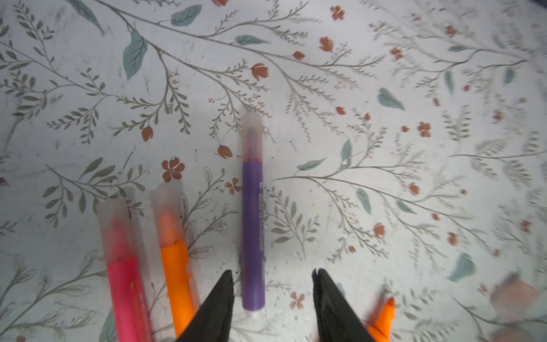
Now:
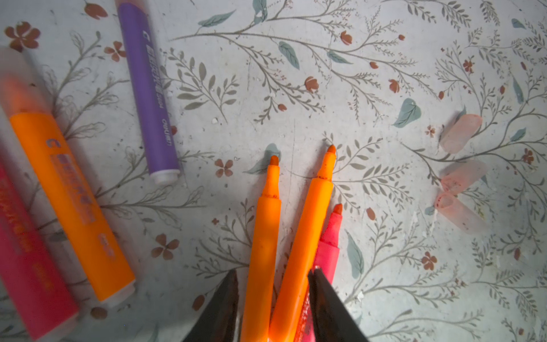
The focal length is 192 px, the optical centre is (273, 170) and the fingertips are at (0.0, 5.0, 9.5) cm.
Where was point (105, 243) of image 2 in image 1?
out of view
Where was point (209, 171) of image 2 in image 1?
[285, 302]
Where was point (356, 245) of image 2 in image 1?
out of view
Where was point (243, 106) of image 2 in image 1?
[320, 245]
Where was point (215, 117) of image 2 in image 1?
[297, 252]
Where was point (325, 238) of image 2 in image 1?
out of view
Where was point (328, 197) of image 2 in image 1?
out of view
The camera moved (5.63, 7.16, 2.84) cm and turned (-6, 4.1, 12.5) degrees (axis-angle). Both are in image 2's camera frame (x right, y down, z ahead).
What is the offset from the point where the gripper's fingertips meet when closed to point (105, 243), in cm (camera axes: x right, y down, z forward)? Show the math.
Same point in image 1: out of view, so can't triangulate
Estimated depth ≈ 9.7 cm
Right of the camera ≈ -8.5 cm
Down from the camera ≈ 3.5 cm
Offset = (right, down, depth) - fingertips = (-8.5, 3.5, 9.7) - (0.0, 5.0, 9.5) = (-8.5, -1.5, 0.2) cm
Would closing now pinch that exact spot? no
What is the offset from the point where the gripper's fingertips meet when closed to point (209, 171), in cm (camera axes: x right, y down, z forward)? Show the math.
Same point in image 1: (285, 302)
Lens distortion: small, but non-square pixels can throw off triangulation
Estimated depth ≈ 12.1 cm
Right of the camera = (x - centre x) × depth / focal length = (209 - 273) × 12.1 / 192 = -4.0 cm
Down from the camera = (y - centre y) × depth / focal length = (171 - 170) × 12.1 / 192 = 0.1 cm
Offset = (right, down, depth) - fingertips = (-4.0, 0.1, 12.1) - (0.0, 5.0, 9.5) = (-4.0, -4.9, 2.6) cm
Would closing now pinch that exact spot? no
